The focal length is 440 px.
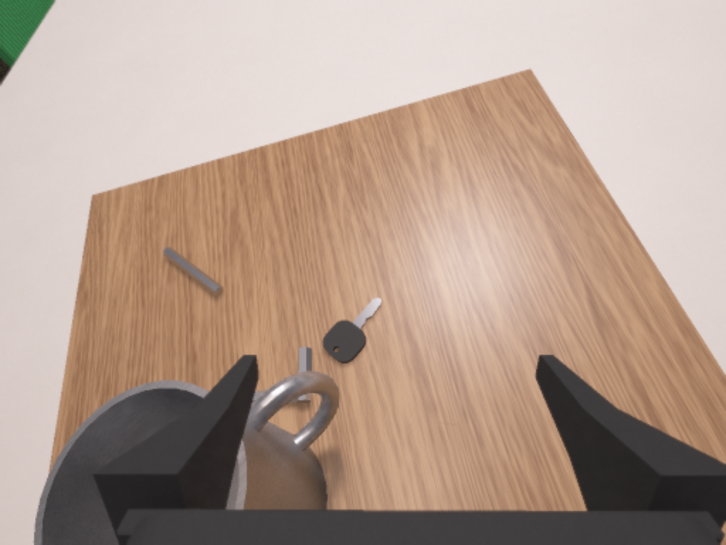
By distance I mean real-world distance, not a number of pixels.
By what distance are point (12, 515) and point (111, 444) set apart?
0.543 ft

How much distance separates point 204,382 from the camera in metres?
0.298

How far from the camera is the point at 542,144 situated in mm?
343

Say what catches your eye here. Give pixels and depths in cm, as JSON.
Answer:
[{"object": "mug", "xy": [153, 406], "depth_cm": 19.3}, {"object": "key", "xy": [349, 335], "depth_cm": 29.1}]

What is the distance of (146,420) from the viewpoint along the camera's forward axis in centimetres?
19.9

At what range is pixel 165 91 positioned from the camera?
0.468 meters

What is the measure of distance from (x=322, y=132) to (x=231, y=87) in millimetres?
131

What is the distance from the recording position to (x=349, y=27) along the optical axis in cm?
46.3

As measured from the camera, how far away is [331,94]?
0.418m

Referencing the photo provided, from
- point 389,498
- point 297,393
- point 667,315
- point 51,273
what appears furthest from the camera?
point 51,273

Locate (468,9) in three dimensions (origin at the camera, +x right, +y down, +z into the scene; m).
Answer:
(0.106, -0.264, 0.442)

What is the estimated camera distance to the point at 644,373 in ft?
0.824

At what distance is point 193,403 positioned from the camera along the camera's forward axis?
7.92 inches

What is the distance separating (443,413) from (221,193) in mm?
256

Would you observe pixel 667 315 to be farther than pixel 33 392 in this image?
No

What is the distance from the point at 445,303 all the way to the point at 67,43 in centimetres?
59.0

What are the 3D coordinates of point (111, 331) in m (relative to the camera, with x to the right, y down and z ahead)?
(-0.190, 0.044, 0.331)

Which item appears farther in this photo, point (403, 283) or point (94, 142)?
point (94, 142)
